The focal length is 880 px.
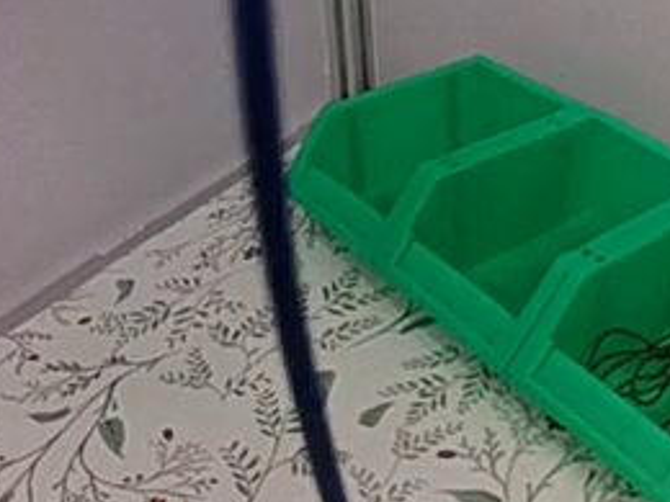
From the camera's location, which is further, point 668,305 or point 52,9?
point 52,9

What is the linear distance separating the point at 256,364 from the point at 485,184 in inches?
6.97

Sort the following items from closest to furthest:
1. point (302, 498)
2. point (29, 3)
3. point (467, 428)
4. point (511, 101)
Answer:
point (302, 498) → point (467, 428) → point (29, 3) → point (511, 101)

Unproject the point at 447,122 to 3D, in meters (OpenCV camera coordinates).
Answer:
(0.085, -0.098, 0.658)

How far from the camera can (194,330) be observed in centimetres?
53.9

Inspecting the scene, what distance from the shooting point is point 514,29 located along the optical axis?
684 mm

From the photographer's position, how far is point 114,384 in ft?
1.652

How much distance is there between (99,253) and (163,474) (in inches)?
9.67

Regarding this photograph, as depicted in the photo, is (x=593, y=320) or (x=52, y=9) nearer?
(x=593, y=320)

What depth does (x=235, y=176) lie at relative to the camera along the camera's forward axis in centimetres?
72.0

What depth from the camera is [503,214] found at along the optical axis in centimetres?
55.7

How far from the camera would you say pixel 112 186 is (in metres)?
0.634

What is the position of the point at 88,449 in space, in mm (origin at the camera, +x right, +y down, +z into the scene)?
(-135, 109, 461)

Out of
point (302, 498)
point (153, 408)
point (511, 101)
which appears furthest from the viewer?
point (511, 101)

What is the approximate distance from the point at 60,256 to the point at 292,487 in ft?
0.918

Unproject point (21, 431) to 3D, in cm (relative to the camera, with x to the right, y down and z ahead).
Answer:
(-17.8, 10.4, 47.4)

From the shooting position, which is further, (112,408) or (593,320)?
(112,408)

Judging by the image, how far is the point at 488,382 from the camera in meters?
0.481

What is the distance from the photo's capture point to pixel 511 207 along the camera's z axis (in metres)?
0.557

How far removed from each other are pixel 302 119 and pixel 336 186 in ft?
0.750

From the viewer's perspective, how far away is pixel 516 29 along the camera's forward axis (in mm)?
682

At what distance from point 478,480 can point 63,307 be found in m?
0.297

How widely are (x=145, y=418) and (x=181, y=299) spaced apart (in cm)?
10.6
